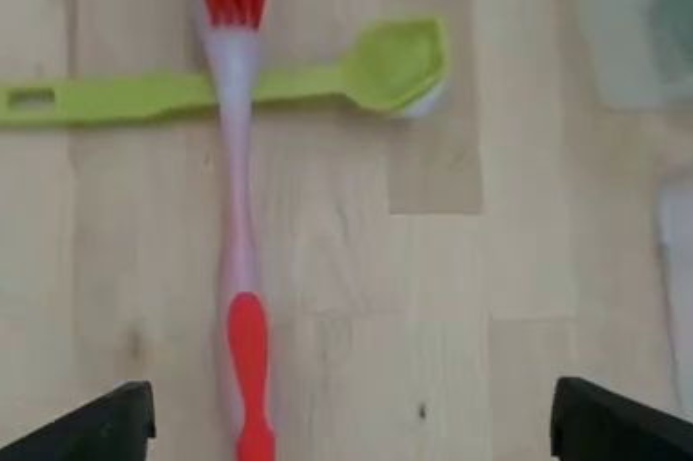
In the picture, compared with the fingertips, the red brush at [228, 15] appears higher.
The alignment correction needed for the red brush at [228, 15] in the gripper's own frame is 35 millimeters to the left and 81 millimeters up.
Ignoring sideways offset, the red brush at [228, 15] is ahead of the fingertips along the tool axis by 160 millimeters.
